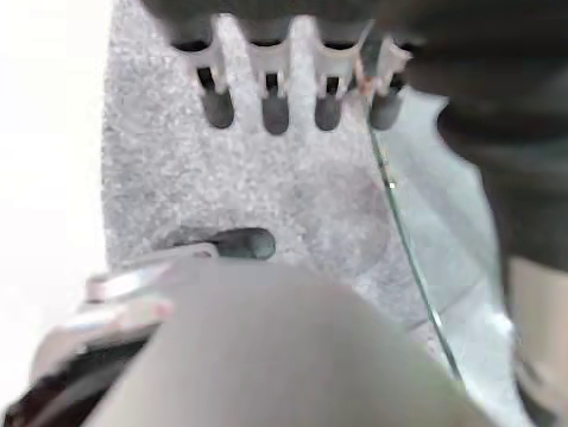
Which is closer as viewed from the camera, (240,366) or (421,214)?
(240,366)

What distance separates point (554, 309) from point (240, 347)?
4.76 inches

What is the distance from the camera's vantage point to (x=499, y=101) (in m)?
0.047

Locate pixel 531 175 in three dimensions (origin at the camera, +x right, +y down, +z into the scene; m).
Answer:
(0.032, -0.005, 0.047)

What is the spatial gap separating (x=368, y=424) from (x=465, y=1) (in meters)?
0.130

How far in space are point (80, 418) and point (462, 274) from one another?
742 mm

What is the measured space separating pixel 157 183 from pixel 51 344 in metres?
0.507

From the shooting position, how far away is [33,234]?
2.094 feet

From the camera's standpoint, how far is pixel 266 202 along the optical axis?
678 mm

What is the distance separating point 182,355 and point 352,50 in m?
0.134

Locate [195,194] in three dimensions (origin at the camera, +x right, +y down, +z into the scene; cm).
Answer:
(-15.6, -3.3, 66.8)

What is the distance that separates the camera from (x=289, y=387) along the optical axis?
0.143 meters

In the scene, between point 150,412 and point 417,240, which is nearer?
point 150,412

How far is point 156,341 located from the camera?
165mm

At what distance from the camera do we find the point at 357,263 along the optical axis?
0.697 m

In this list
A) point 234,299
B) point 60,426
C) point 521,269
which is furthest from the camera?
point 234,299

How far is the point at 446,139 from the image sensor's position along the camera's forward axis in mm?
62

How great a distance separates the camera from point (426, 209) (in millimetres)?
725

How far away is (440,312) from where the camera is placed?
0.720 m

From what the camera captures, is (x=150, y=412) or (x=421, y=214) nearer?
(x=150, y=412)

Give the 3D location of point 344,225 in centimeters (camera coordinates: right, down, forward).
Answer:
(11.4, 2.3, 69.6)

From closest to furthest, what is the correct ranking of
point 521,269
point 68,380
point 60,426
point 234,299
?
point 521,269 → point 60,426 → point 68,380 → point 234,299

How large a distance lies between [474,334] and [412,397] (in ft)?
2.285
